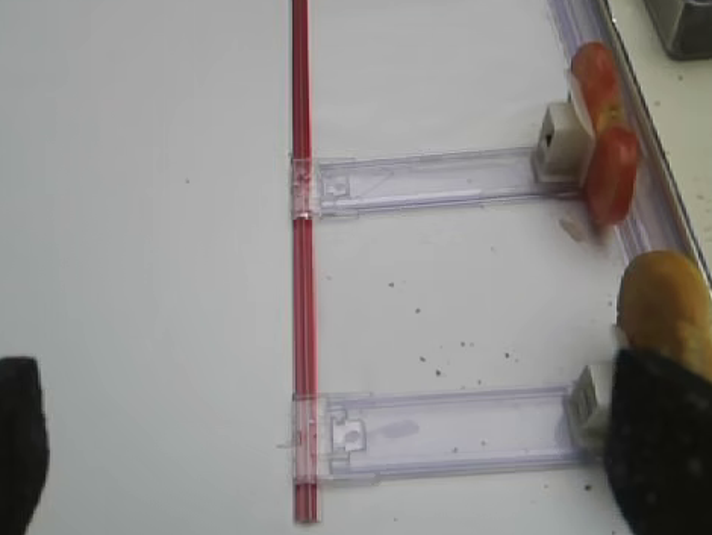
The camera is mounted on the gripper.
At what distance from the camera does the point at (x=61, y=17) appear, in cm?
The distance from the camera to the point at (x=61, y=17) is 49.4 cm.
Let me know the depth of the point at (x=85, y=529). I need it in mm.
Seen from the camera, the point at (x=85, y=529) lies at a depth of 322 mm.
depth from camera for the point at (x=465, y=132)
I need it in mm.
The z-distance from the camera to the point at (x=465, y=132) is 421 mm.
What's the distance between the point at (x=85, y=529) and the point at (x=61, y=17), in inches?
The 3D distance between the point at (x=85, y=529) and the point at (x=61, y=17) comes to 13.5 in.
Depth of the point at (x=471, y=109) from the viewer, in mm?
Looking through the camera, the point at (x=471, y=109) is about 429 mm away.
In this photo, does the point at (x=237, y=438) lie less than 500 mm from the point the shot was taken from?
Yes.
